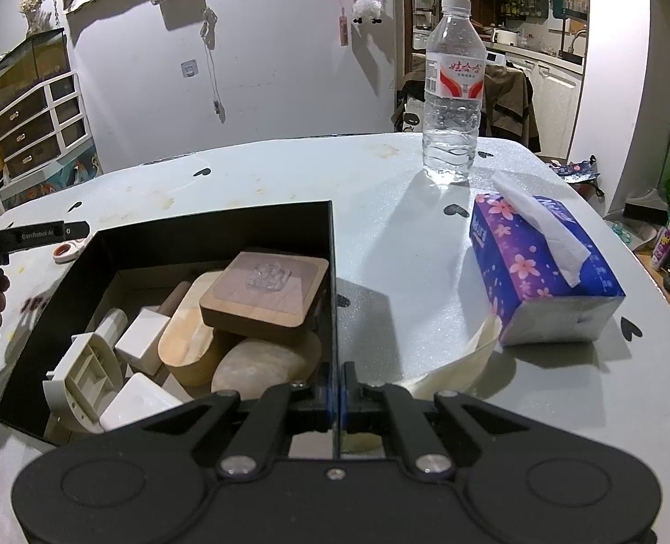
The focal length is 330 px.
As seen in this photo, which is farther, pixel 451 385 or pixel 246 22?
pixel 246 22

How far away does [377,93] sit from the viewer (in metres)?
0.969

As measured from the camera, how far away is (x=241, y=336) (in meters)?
0.201

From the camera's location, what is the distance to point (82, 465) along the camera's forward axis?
43 mm

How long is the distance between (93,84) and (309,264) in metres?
1.253

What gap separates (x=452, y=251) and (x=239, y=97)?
970 mm

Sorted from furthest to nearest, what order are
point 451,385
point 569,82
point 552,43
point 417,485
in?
1. point 552,43
2. point 569,82
3. point 451,385
4. point 417,485

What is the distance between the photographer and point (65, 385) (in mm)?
133

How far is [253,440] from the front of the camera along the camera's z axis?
0.061 m

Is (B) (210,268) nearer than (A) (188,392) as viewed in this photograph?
No

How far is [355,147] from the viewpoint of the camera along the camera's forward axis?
1.538 feet

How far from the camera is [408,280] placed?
0.255m

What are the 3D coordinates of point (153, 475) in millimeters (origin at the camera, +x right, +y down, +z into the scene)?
(-33, 37, 46)

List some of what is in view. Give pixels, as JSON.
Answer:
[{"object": "black box", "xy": [332, 268]}]

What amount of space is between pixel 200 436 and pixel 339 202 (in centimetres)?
31.1

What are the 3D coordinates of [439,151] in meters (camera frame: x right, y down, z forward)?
(0.121, -0.141, 0.356)

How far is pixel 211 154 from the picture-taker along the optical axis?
503 mm

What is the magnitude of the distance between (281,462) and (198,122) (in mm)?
1185
